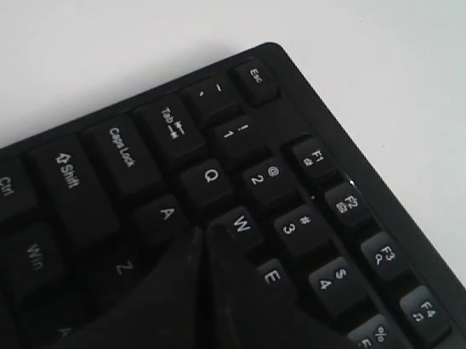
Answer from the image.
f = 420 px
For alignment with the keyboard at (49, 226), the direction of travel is left.
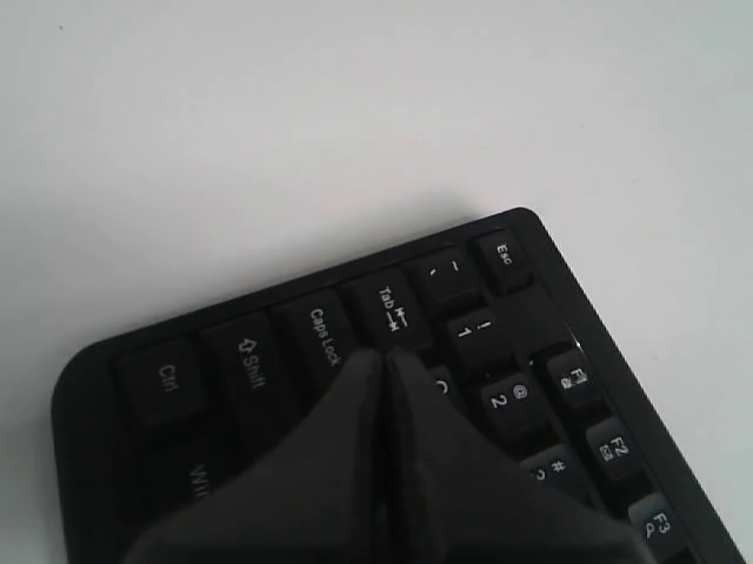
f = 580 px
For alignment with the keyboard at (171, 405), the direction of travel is left.
